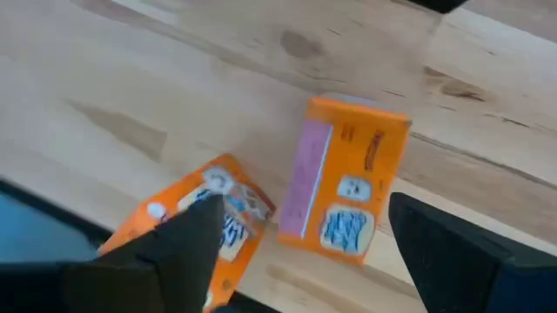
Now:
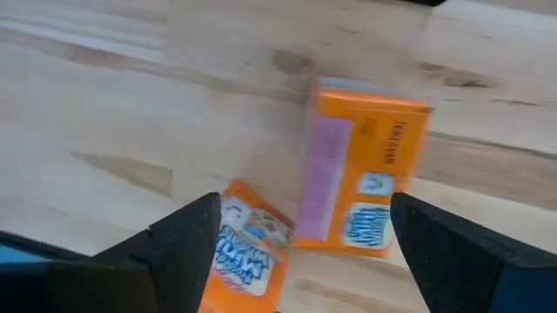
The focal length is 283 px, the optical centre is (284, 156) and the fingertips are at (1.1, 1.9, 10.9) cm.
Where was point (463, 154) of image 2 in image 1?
[452, 164]
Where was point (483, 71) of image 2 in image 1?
[481, 85]
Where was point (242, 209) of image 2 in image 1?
[226, 180]
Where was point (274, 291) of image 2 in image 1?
[242, 263]
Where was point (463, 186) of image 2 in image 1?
[447, 196]
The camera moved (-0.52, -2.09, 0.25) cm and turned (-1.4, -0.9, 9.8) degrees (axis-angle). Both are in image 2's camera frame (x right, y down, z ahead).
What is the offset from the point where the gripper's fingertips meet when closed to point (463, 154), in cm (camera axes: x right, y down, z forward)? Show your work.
In image 1: (452, 164)
Lens distortion: small
Without the rotation = (452, 164) rotated by (1.4, 0.9, -9.8) degrees = (456, 128)
Shift in y = 128 − 154 = -26 px
Pixels from centre = 128 − 156 = -28 px
Depth = (focal length × move down − pixels from centre × move ahead) / shift = (283 × (-2.09) − (-28) × 0.25) / (-26) = (-591.47 − (-7)) / (-26) = -584.47 / (-26) = 22.5 cm
Right of the camera ≈ 14.4 cm
Down from the camera ≈ -0.2 cm
Offset = (right, down, depth) − fingertips = (14.4, -0.2, 22.5) − (1.1, 1.9, 10.9) = (13.3, -2.1, 11.6) cm
If I closed now, would that point be between the fingertips? no
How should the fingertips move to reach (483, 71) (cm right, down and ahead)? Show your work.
In image 1: (481, 85)
Lens distortion: small
Without the rotation = (481, 85) rotated by (1.4, 0.9, -9.8) degrees = (473, 43)
Shift in y = 43 − 71 = -28 px
Pixels from centre = 43 − 156 = -113 px
Depth = (focal length × move down − pixels from centre × move ahead) / shift = (283 × (-2.09) − (-113) × 0.25) / (-28) = (-591.47 − (-28.25)) / (-28) = -563.22 / (-28) = 20.1 cm
Right of the camera ≈ 14.3 cm
Down from the camera ≈ -6.1 cm
Offset = (right, down, depth) − fingertips = (14.3, -6.1, 20.1) − (1.1, 1.9, 10.9) = (13.2, -8.0, 9.2) cm
If I closed now, would that point be between the fingertips? no
